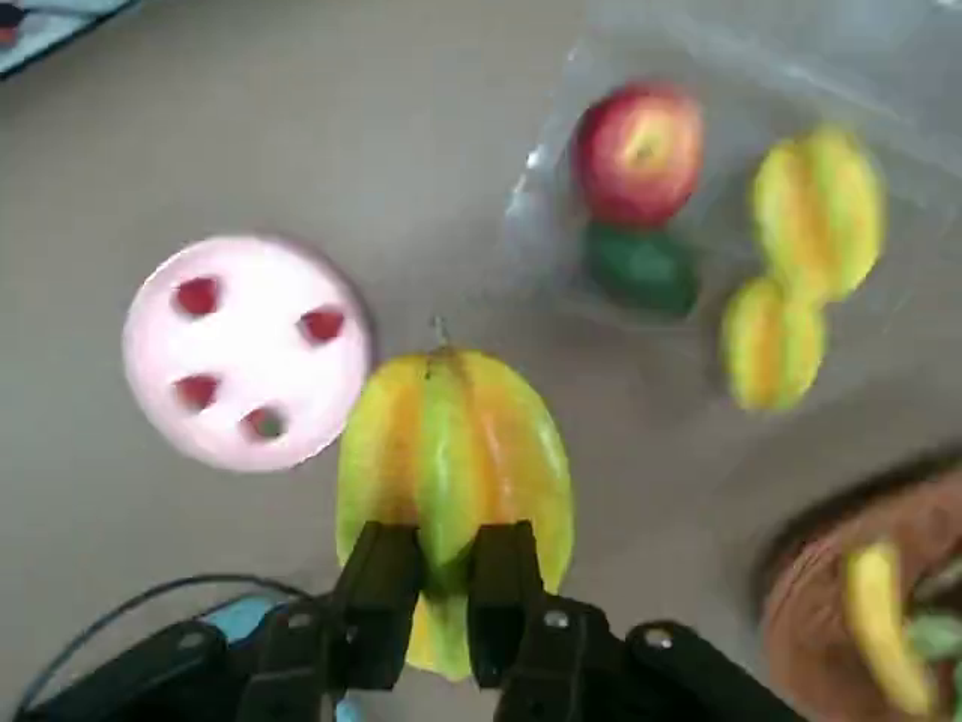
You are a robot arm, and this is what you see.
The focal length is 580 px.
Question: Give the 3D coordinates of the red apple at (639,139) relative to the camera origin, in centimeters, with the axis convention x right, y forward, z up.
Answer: [8.4, 31.4, 12.4]

